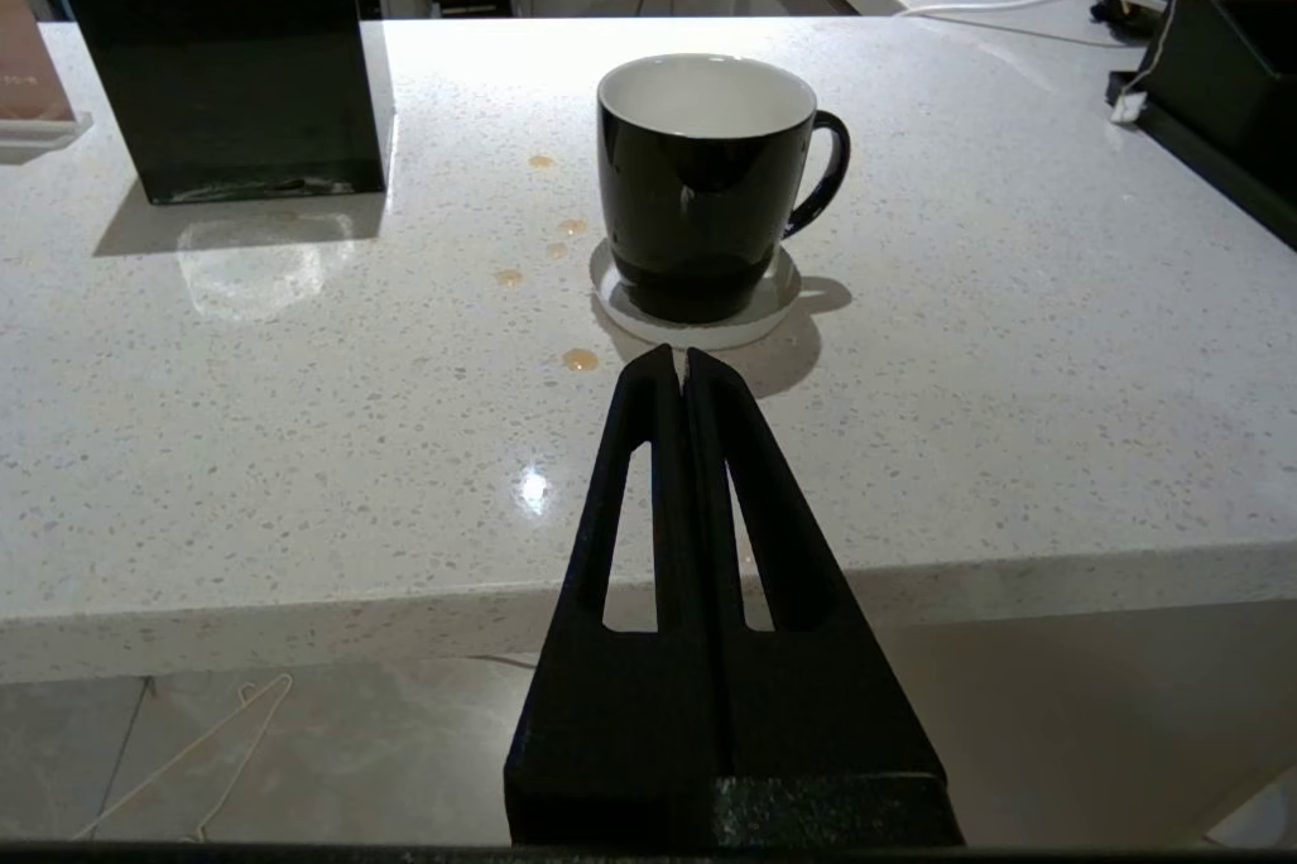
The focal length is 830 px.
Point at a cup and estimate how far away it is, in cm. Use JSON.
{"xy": [706, 182], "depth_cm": 32.5}
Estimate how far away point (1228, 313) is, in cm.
40.6
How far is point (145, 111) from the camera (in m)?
0.433
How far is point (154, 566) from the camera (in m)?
0.285
